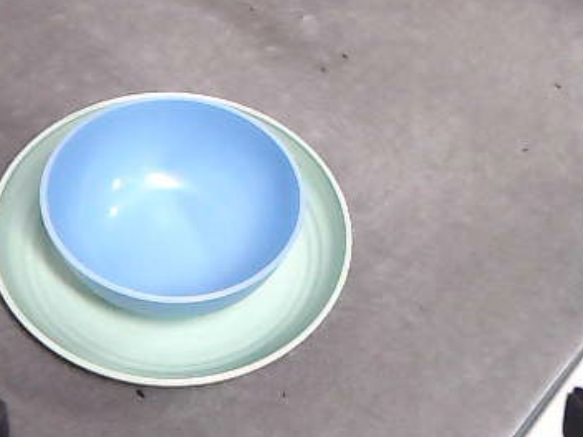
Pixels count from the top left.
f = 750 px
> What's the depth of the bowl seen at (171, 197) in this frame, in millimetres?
about 455 mm
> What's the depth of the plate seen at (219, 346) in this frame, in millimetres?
about 405 mm
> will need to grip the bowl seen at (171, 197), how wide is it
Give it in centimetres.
about 13.6 cm
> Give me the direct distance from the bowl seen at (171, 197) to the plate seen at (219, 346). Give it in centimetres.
about 10.3 cm
